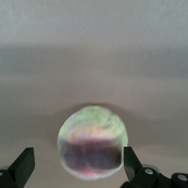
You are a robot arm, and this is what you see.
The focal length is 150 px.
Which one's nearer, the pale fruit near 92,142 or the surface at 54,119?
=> the pale fruit near 92,142
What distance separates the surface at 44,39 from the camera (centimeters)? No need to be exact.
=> around 16 cm
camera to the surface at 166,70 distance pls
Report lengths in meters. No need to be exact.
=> around 0.16 m
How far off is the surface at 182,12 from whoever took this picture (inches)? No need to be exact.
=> around 6 in
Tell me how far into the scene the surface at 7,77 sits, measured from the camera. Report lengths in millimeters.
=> around 174 mm
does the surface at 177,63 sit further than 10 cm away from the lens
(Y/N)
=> Y
